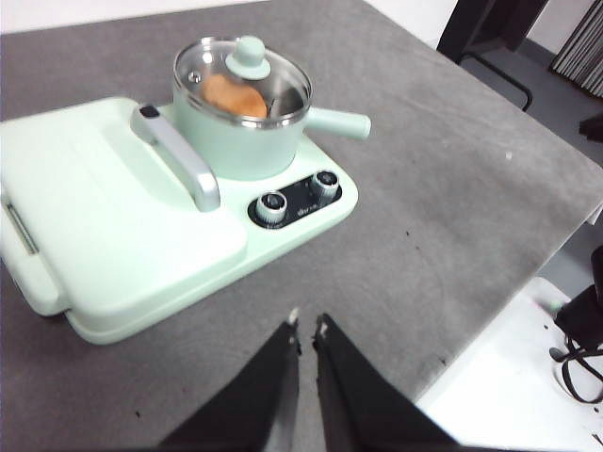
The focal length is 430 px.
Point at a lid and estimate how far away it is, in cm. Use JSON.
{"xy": [284, 89], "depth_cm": 50.2}
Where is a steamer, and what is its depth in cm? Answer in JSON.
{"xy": [236, 145], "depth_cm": 46.1}
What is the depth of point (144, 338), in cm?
42.0
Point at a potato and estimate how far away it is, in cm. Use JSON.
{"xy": [236, 97], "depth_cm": 47.2}
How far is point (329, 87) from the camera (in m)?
0.80
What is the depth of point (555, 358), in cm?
52.3
